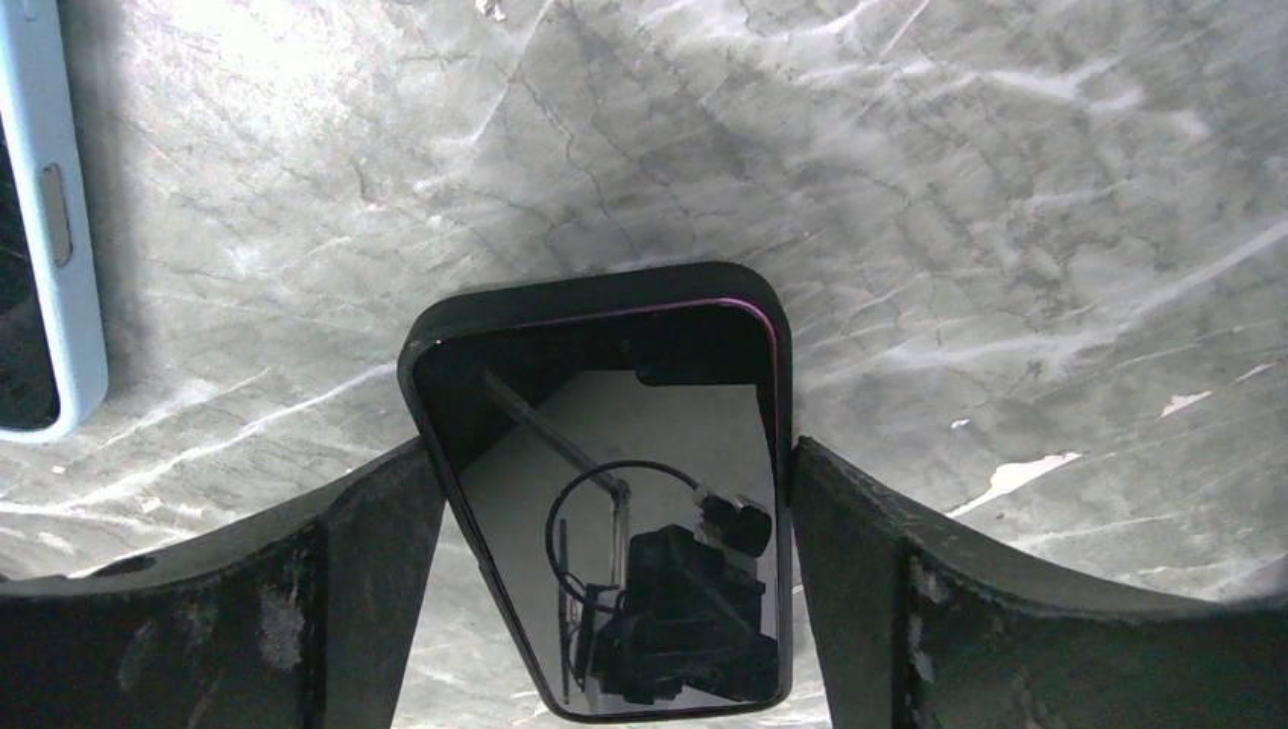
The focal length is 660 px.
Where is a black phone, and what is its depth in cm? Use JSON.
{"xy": [597, 386], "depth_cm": 12.4}
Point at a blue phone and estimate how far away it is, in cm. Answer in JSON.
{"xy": [50, 319], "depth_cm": 11.4}
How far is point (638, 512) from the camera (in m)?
0.143
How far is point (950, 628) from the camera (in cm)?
6.8
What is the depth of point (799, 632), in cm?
19.6
